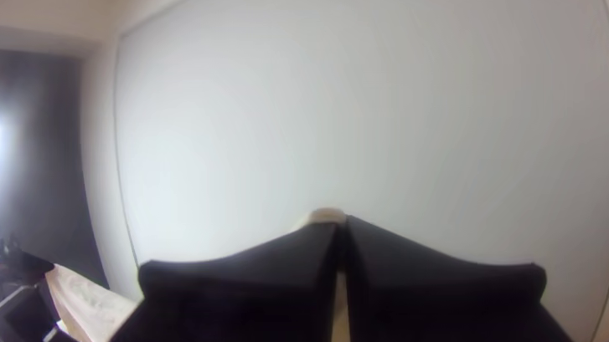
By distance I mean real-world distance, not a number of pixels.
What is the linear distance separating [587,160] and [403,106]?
0.501m

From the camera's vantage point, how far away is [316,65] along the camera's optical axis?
0.694 m

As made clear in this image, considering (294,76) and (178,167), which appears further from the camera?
(178,167)

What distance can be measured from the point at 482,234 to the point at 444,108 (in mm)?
318

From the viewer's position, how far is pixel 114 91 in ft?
3.619

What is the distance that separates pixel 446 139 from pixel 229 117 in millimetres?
596

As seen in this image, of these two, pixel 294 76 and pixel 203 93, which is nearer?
pixel 294 76

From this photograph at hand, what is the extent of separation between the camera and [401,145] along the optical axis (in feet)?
2.080

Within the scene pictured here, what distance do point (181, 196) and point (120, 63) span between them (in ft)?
2.362

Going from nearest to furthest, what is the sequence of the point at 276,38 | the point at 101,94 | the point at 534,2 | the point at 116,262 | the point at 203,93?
1. the point at 534,2
2. the point at 276,38
3. the point at 203,93
4. the point at 101,94
5. the point at 116,262

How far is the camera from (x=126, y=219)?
3.867ft

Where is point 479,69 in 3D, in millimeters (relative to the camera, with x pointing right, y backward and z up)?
(391, -534, 227)

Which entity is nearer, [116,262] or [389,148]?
[389,148]

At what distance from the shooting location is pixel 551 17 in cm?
42.3

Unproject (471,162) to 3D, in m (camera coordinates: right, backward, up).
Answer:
(0.373, -0.572, 0.014)

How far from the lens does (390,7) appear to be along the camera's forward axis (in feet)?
1.951

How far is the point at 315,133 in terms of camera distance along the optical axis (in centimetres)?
71.9

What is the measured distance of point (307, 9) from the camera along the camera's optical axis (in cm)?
68.1

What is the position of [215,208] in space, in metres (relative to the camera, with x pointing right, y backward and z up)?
(-0.288, -0.896, -0.123)

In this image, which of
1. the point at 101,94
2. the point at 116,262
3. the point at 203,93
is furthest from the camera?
the point at 116,262

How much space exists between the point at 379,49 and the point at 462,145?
0.983 ft

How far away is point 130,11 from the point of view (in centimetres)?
103.2

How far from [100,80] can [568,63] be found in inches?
73.28
